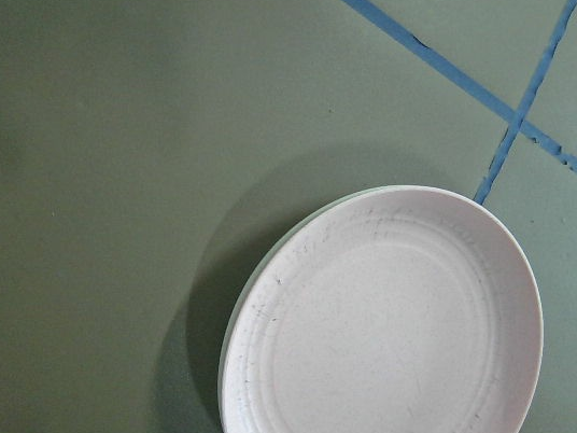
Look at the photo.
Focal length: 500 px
- Ranking the surface at [220, 254] and the surface at [518, 233] by distance from the camera, which comes out farther?
- the surface at [518, 233]
- How far would I have to move to get from the surface at [6, 247] to the surface at [518, 233] in a straight line?
- 13.7 in
- Quick one: depth of the surface at [542, 25]?
- 14.6 in
- How far is the surface at [309, 94] away from the surface at [491, 345]?
- 8.8 in
- Can you measure the surface at [220, 254] to the surface at [542, 25]?
- 11.2 in
- From the camera's point of view, is the surface at [6, 247] or the surface at [491, 345] farther away?
- the surface at [491, 345]
- Camera-to-surface at [12, 408] range?
- 10.6 in
- What distance is the surface at [309, 94] from the camera at?
- 12.3 in
